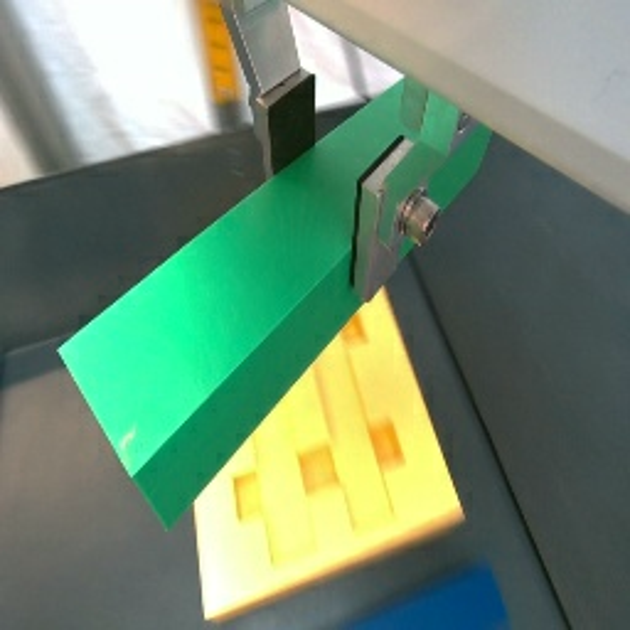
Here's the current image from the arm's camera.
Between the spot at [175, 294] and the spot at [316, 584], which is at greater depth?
the spot at [316, 584]
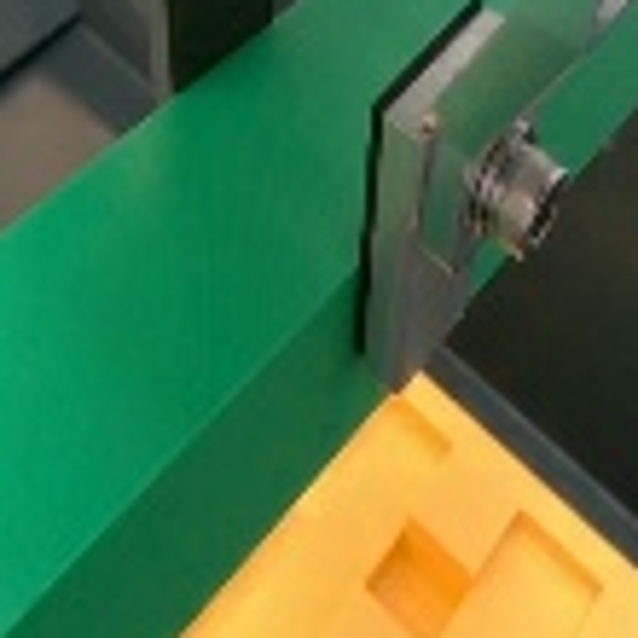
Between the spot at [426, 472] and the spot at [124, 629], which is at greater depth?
the spot at [426, 472]
